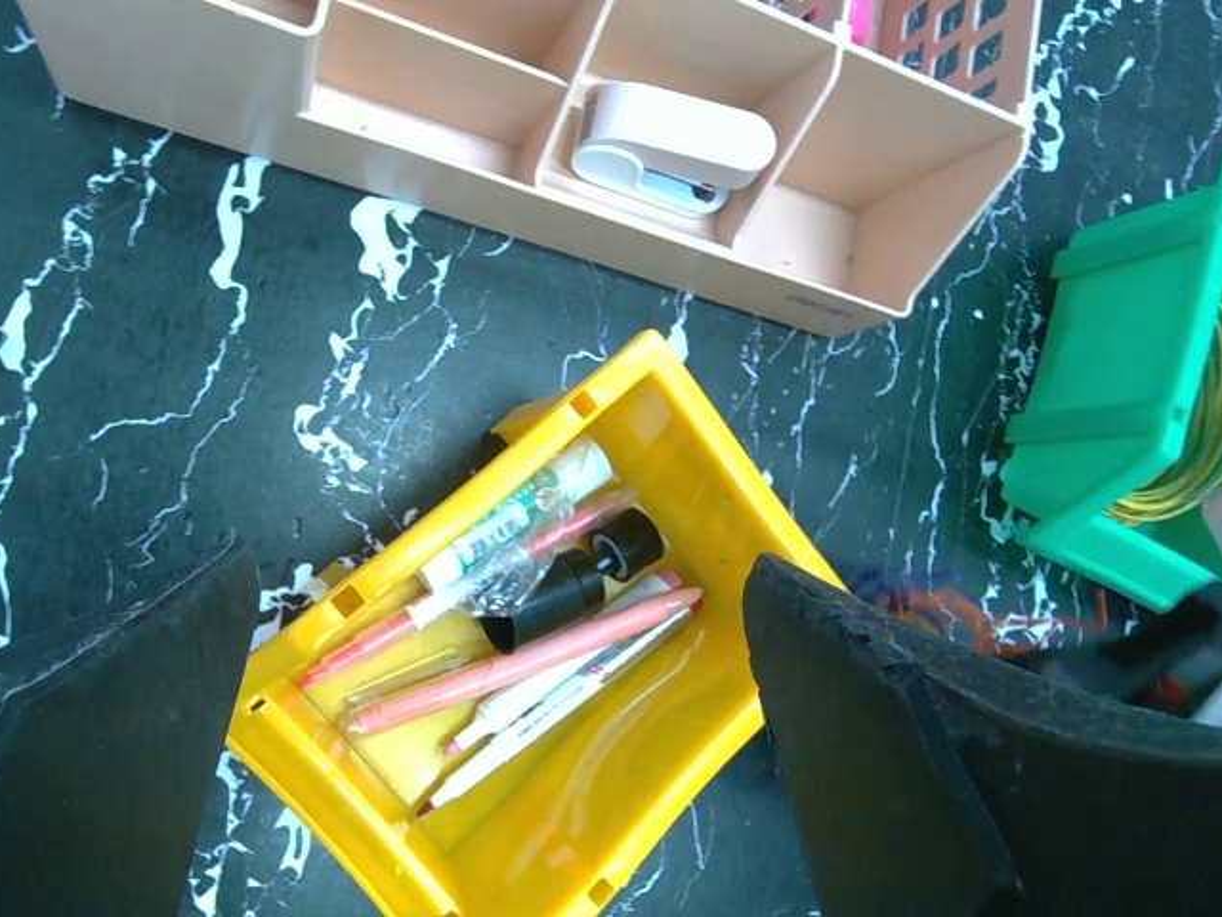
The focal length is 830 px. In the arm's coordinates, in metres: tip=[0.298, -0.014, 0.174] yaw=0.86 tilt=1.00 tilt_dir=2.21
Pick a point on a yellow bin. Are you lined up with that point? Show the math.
Yellow bin: pixel (535, 845)
Spot straight below the gripper: (404, 555)
Gap right in the picture ≈ 0.053 m
Gap up in the picture ≈ -0.097 m
Picture right, in the arm's axes = (cos(yaw), sin(yaw)) = (cos(0.86), sin(0.86)) = (0.652, 0.758)
Picture up, in the arm's axes = (-sin(yaw), cos(yaw)) = (-0.758, 0.652)
Move = gap right × picture right + gap up × picture up = 0.053 × (0.652, 0.758) + (-0.097) × (-0.758, 0.652) = (0.108, -0.023) m
Goal = tip + move = (0.298, -0.014) + (0.108, -0.023) = (0.406, -0.037) m
Distance to move = √(0.108² + (-0.023)²) = 0.110 m
Lined up (within 0.02 m)? 0.110 ≥ 0.02, so no
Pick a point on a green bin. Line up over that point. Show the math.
Green bin: pixel (1131, 344)
Spot straight below the gripper: (404, 555)
Gap right in the picture ≈ 0.318 m
Gap up in the picture ≈ 0.086 m
Picture right, in the arm's axes = (cos(yaw), sin(yaw)) = (cos(0.86), sin(0.86)) = (0.652, 0.758)
Picture up, in the arm's axes = (-sin(yaw), cos(yaw)) = (-0.758, 0.652)
Move = gap right × picture right + gap up × picture up = 0.318 × (0.652, 0.758) + 0.086 × (-0.758, 0.652) = (0.142, 0.297) m
Goal = tip + move = (0.298, -0.014) + (0.142, 0.297) = (0.440, 0.283) m
Distance to move = √(0.142² + 0.297²) = 0.329 m
Lined up before the move (within 0.02 m)? 0.329 ≥ 0.02, so no
